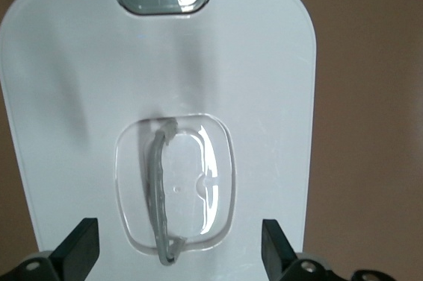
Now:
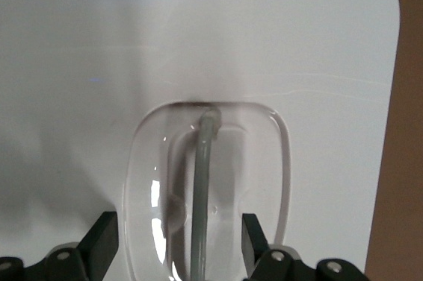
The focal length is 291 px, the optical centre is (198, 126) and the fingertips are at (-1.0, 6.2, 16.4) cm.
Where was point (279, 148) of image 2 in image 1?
[226, 144]
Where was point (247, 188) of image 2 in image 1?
[202, 173]
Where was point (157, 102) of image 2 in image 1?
[129, 121]
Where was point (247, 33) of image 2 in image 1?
[191, 68]
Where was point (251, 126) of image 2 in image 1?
[202, 130]
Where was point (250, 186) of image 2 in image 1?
[205, 172]
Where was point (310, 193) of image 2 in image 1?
[252, 175]
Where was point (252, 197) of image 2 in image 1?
[207, 179]
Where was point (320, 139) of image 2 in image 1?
[257, 135]
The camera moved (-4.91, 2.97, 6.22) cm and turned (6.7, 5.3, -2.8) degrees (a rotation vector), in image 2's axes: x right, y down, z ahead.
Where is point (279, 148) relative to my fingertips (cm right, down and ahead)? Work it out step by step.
Same point in image 1: (226, 144)
Lens distortion: small
With the camera's turn undone = (226, 144) rotated by (-6.7, -5.3, 2.8) degrees = (197, 179)
Parallax in x = 197 - 279 = -82 px
Pixels from centre = 197 - 198 = -1 px
Depth = (focal length × move right - pixels from centre × move ahead) / parallax = (291 × (-4.91) - (-1) × 6.22) / (-82) = (-1428.81 - (-6.22)) / (-82) = -1422.59 / (-82) = 17.3 cm
Right of the camera = (x - centre x) × depth / focal length = (279 - 198) × 17.3 / 291 = 4.8 cm
Down from the camera = (y - centre y) × depth / focal length = (148 - 126) × 17.3 / 291 = 1.3 cm
Offset = (right, down, depth) - fingertips = (4.8, 1.3, 17.3) - (-1.0, 6.2, 16.4) = (5.8, -4.9, 0.9) cm
If I closed now, would that point be between the fingertips? no
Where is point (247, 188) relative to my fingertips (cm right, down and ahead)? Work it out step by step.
Same point in image 1: (202, 173)
Lens distortion: small
With the camera's turn undone = (202, 173) rotated by (-6.7, -5.3, 2.8) degrees = (172, 208)
Parallax in x = 172 - 247 = -75 px
Pixels from centre = 172 - 198 = -26 px
Depth = (focal length × move right - pixels from centre × move ahead) / parallax = (291 × (-4.91) - (-26) × 6.22) / (-75) = (-1428.81 - (-161.72)) / (-75) = -1267.09 / (-75) = 16.9 cm
Right of the camera = (x - centre x) × depth / focal length = (247 - 198) × 16.9 / 291 = 2.8 cm
Down from the camera = (y - centre y) × depth / focal length = (188 - 126) × 16.9 / 291 = 3.6 cm
Offset = (right, down, depth) - fingertips = (2.8, 3.6, 16.9) - (-1.0, 6.2, 16.4) = (3.8, -2.6, 0.5) cm
If I closed now, would that point be between the fingertips? no
